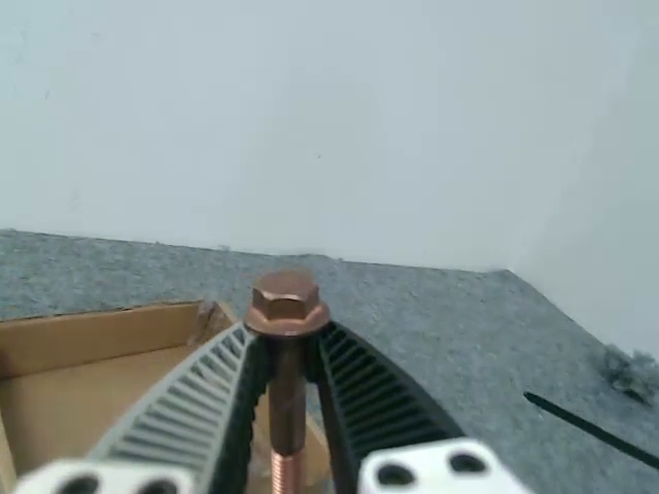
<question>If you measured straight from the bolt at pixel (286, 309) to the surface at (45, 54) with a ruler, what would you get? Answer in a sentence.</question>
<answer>Measured in 3D, the distance from the bolt at pixel (286, 309) to the surface at (45, 54) is 38.0 centimeters.</answer>
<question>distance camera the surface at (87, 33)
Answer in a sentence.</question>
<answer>The camera is separated from the surface at (87, 33) by 37.6 centimeters.</answer>
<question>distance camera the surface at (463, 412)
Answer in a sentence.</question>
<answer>In camera coordinates, the surface at (463, 412) has a depth of 43.6 centimeters.</answer>
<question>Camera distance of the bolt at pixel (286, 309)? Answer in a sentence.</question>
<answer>The camera depth at the bolt at pixel (286, 309) is 11.3 centimeters.</answer>
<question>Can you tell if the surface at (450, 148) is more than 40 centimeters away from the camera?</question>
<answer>yes</answer>
